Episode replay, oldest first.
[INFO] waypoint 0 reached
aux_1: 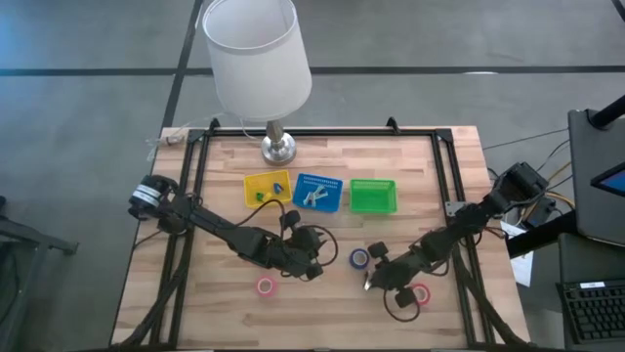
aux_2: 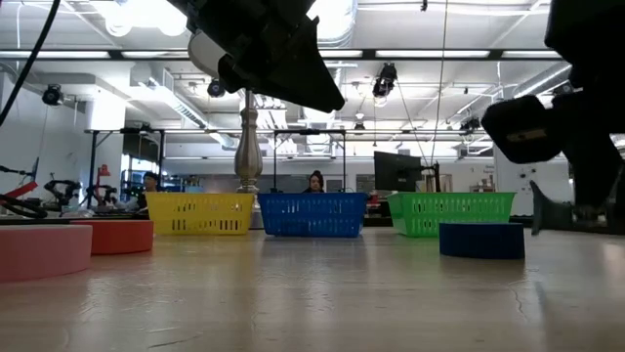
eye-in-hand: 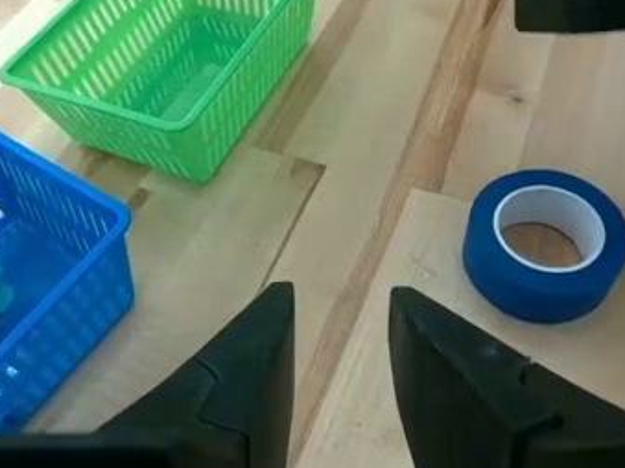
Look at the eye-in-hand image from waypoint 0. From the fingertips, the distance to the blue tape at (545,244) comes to 180 mm.
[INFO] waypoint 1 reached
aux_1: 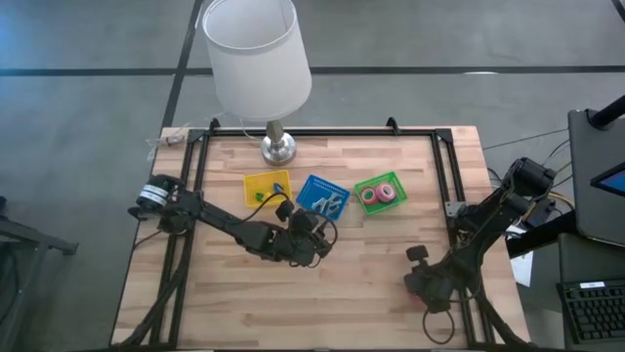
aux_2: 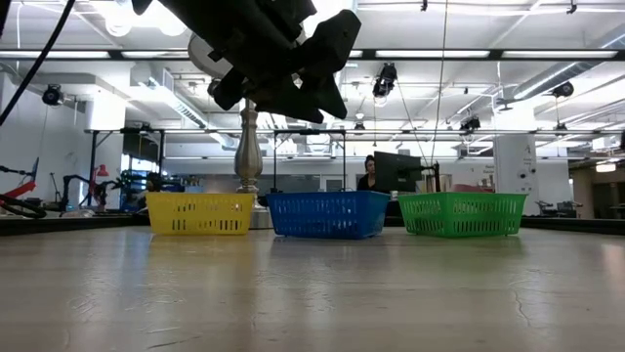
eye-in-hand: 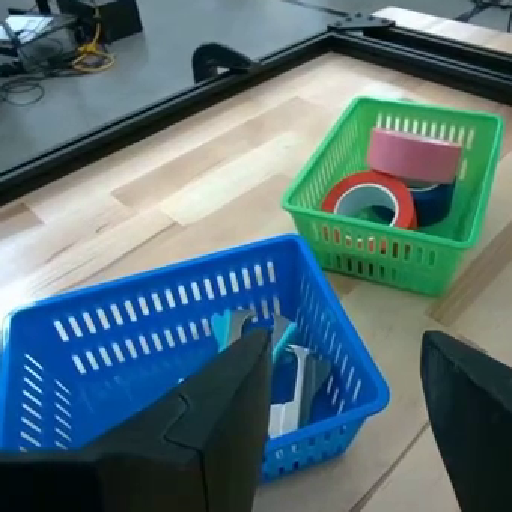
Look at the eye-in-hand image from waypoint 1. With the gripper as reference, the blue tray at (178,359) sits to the left.
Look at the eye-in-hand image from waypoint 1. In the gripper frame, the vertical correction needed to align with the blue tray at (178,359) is 89 mm down.
